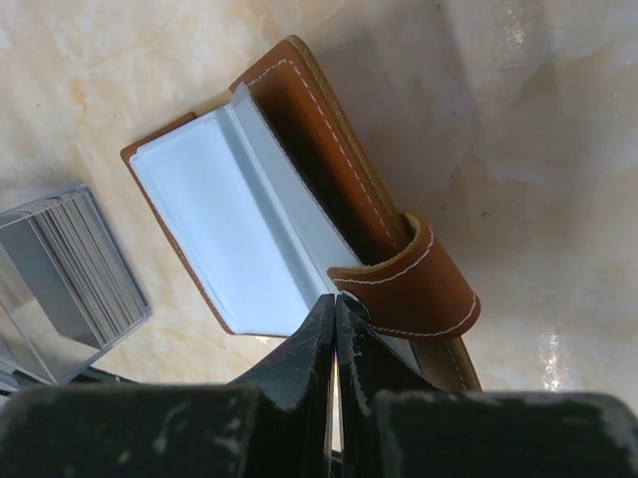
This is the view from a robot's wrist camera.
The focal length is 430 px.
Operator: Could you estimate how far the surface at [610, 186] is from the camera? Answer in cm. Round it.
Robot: 10 cm
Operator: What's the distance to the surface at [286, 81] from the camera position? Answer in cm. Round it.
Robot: 12 cm
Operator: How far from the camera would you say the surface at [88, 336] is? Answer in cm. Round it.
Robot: 25 cm
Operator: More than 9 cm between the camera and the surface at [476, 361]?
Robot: yes
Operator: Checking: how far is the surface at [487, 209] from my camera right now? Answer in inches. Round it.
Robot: 5 in
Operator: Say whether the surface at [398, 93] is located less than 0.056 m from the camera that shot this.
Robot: no
